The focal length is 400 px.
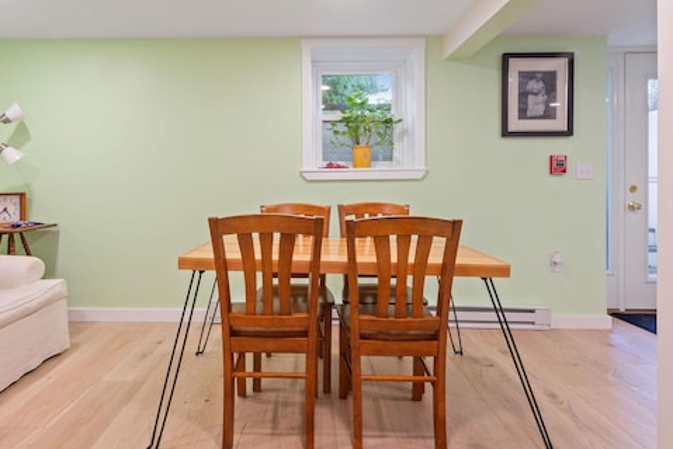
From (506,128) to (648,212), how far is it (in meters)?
1.48

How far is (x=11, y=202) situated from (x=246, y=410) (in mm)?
2424

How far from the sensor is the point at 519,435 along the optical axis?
5.95ft

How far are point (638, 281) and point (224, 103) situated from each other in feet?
12.1

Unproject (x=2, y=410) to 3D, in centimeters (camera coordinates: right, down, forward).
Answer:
(-155, 86, 179)

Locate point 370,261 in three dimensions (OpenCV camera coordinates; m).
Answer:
(0.13, 0.14, 1.61)

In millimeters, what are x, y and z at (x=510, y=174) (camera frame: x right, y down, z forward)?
(1307, -390, 3154)

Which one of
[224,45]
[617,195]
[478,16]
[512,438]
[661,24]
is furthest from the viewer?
[617,195]

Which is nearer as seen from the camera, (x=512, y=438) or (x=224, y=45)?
(x=512, y=438)

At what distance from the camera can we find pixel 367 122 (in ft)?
10.2

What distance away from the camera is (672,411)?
4.32 ft

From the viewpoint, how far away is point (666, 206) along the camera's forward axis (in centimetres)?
128

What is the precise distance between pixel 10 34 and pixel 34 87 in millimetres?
399

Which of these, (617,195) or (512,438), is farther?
(617,195)

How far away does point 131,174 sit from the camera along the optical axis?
296cm

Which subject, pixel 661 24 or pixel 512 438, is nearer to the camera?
pixel 661 24

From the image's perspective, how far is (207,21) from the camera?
8.54ft

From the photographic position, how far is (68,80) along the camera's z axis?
2.85 meters

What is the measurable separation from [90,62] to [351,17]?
2.01 m

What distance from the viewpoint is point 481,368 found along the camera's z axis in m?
2.48

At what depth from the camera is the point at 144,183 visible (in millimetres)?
2976

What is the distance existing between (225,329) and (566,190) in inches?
109

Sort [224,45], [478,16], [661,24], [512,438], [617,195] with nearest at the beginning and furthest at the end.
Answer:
[661,24] → [512,438] → [478,16] → [224,45] → [617,195]
